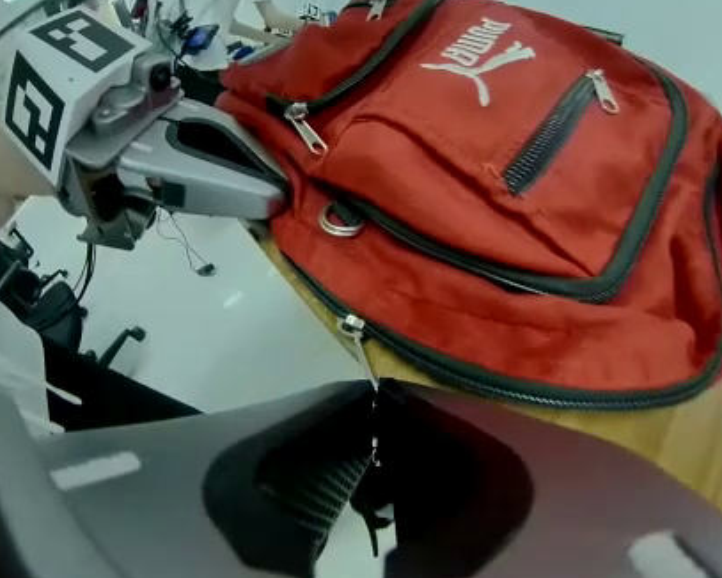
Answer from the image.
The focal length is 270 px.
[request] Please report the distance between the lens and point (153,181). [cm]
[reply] 12.3cm
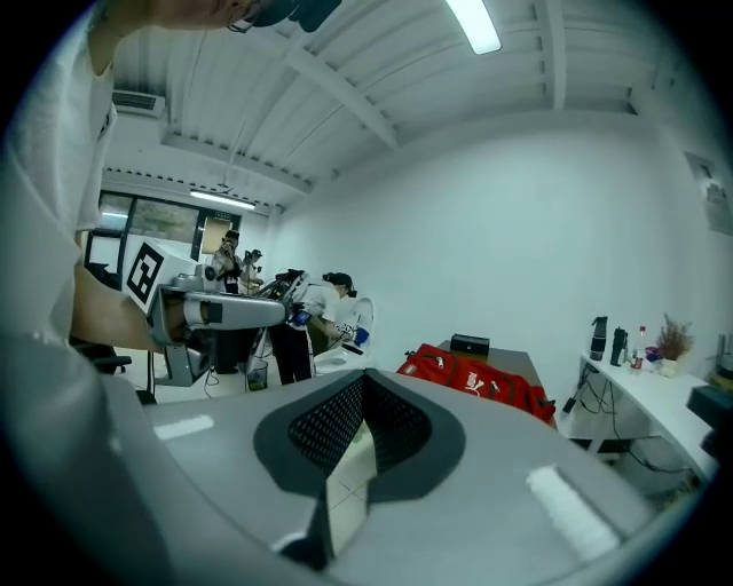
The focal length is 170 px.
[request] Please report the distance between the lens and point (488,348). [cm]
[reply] 88.7cm
